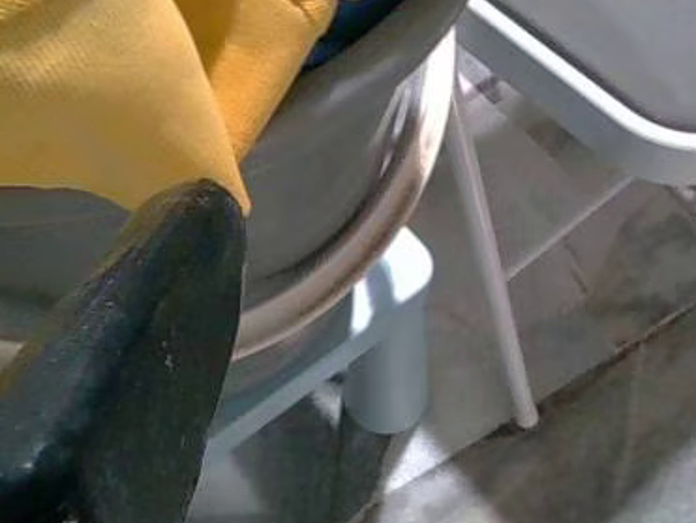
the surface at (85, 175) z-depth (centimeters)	15.9
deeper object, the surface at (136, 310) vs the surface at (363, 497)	surface at (363, 497)
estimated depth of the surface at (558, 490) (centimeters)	77.4
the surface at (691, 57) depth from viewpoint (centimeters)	48.4
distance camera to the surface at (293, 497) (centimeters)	77.1
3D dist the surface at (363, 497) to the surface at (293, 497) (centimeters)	7.0
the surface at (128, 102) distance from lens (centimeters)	15.2
